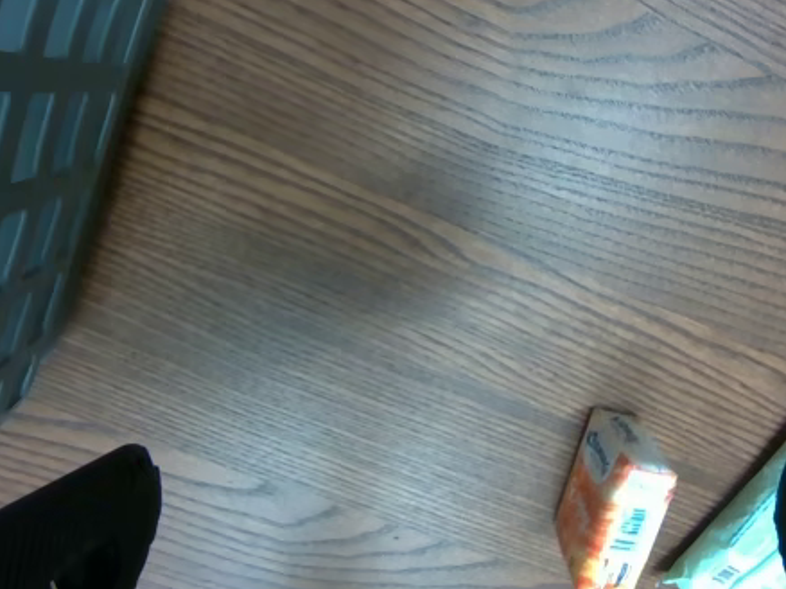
Operator: If this image were rotated 180 degrees, which side of the packet near x=733, y=561 would the gripper be on, right or left?
Robot: right
Operator: Which side of the frame should the arm head for if it wants to touch the packet near x=733, y=561: left or right?
Robot: right
Operator: Is the orange Kleenex tissue pack near x=621, y=480 neither right of the centre nor in the exact middle of the photo?
Robot: no
